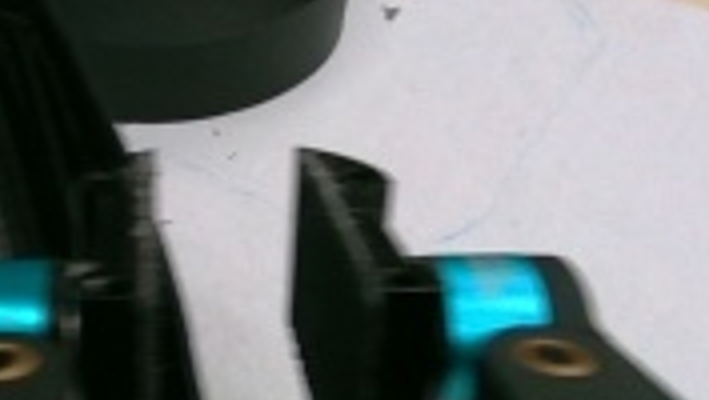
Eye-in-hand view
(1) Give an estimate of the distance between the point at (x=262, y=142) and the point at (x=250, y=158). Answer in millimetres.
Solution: 9 millimetres
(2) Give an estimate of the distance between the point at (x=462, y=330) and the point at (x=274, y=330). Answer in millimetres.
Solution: 141 millimetres
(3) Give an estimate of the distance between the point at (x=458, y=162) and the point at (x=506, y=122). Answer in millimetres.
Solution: 30 millimetres
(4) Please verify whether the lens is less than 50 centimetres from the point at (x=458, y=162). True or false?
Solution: True
